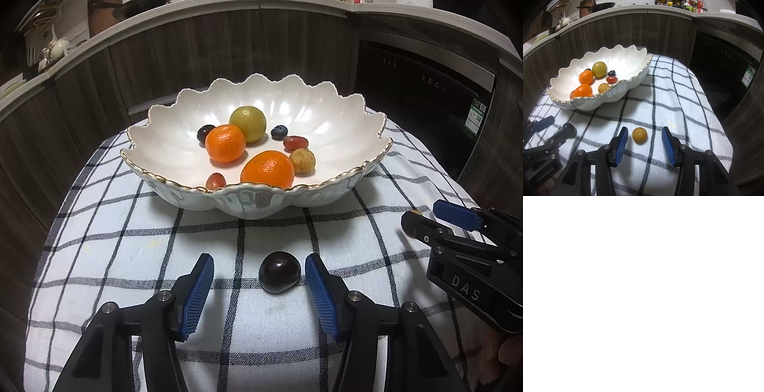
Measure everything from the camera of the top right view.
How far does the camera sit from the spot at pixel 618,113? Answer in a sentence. The camera sees the spot at pixel 618,113 at a depth of 166 mm.
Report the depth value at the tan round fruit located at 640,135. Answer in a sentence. The tan round fruit located at 640,135 lies at roughly 120 mm from the camera.
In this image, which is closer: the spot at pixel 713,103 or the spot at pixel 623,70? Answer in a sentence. In this photo, of the spot at pixel 713,103 and the spot at pixel 623,70, the one closer to the camera is the spot at pixel 623,70.
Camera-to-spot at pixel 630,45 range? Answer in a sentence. The camera depth at the spot at pixel 630,45 is 662 mm.
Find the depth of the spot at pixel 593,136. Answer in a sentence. The camera depth at the spot at pixel 593,136 is 131 mm.
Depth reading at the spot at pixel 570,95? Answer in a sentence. The z-distance from the camera to the spot at pixel 570,95 is 171 mm.
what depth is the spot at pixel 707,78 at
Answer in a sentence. The distance between the lens and the spot at pixel 707,78 is 481 mm.
